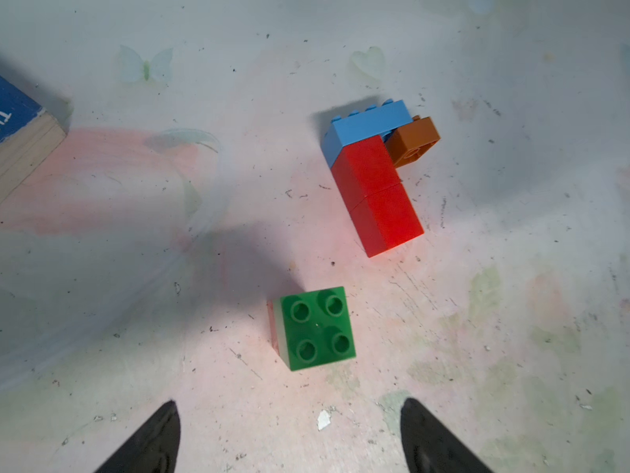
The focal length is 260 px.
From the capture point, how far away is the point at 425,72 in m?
0.278

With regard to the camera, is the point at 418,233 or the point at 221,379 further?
the point at 418,233

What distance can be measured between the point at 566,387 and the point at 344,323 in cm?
24.1

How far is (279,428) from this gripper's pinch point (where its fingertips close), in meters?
0.107

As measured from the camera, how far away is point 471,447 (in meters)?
0.205

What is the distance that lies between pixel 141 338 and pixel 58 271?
0.229 feet

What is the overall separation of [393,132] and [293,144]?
7.9 centimetres

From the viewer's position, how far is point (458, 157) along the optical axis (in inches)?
10.37

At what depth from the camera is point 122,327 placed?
163mm

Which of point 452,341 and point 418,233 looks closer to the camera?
point 418,233

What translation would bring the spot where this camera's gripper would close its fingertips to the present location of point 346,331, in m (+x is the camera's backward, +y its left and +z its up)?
(-0.033, -0.023, 0.014)

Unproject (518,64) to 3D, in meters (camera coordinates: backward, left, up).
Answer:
(-0.312, -0.211, 0.167)

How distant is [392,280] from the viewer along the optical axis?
8.59 inches

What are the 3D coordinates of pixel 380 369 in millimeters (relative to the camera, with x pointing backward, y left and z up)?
(-200, -48, -95)

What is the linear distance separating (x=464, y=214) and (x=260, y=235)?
18.2cm

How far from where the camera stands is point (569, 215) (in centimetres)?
28.1

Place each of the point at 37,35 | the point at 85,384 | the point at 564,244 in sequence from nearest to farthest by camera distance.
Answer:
1. the point at 85,384
2. the point at 37,35
3. the point at 564,244

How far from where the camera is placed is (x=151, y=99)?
0.203m

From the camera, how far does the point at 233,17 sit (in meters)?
0.239

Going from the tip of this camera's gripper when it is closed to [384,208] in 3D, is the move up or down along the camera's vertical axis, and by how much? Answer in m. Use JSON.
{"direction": "up", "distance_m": 0.074}

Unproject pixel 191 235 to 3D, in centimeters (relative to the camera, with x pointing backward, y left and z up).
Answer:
(-18.7, 9.1, 0.0)

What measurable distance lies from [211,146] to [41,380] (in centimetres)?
18.4

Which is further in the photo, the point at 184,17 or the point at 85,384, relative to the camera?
the point at 184,17

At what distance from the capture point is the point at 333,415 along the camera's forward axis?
184 millimetres

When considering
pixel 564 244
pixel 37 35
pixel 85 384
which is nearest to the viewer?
pixel 85 384

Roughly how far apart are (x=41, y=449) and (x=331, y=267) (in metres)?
0.214

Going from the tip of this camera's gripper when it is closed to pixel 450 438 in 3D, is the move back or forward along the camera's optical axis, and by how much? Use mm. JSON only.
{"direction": "back", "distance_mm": 17}
